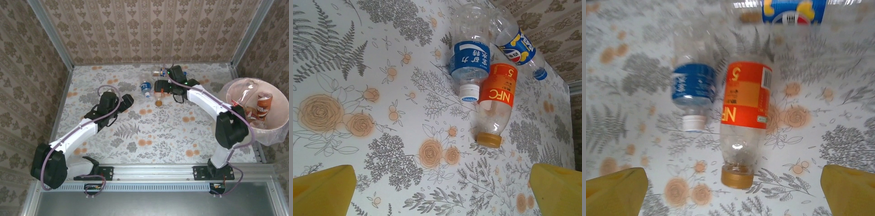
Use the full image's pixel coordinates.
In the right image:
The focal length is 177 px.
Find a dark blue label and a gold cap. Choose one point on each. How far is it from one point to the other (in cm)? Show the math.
Dark blue label: at (793, 9), depth ≈ 22.0 cm
Gold cap: at (737, 178), depth ≈ 20.3 cm
Offset in the image plane ≈ 21.8 cm
Depth offset = 22.0 - 20.3 = 1.7 cm
Straight-line distance = √(offset in the image plane² + depth offset²) = √(21.8² + 1.7²) = 21.9 cm
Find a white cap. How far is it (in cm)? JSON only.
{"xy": [693, 122], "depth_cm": 23.3}
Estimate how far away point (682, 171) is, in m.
0.27
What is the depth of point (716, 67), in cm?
29.1
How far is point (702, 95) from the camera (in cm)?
23.0
